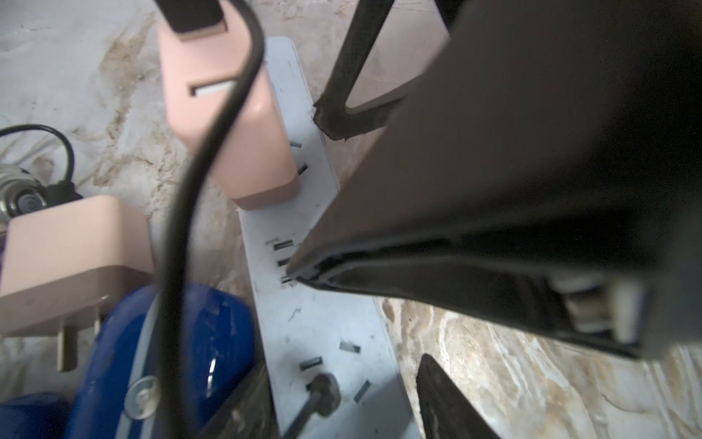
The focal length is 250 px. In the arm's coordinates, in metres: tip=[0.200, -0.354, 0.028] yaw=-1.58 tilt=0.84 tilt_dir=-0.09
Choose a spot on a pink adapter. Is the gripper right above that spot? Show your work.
Pink adapter: at (254, 171)
Going straight down, the gripper lands at: (346, 367)
Gap right in the image: about -0.033 m
Gap up in the image: about 0.058 m
Image right, in the arm's axes = (cos(yaw), sin(yaw)) = (cos(-1.58), sin(-1.58)) = (-0.009, -1.000)
Image up, in the arm's axes = (-sin(yaw), cos(yaw)) = (1.000, -0.009)
Move = gap right * image right + gap up * image up = -0.033 * (-0.009, -1.000) + 0.058 * (1.000, -0.009) = (0.058, 0.032) m
Goal = tip + move = (0.200, -0.354) + (0.058, 0.032) = (0.258, -0.322) m
Distance to move = sqrt(0.058^2 + 0.032^2) = 0.066 m
Lined up (within 0.02 m)? 0.066 >= 0.02, so no
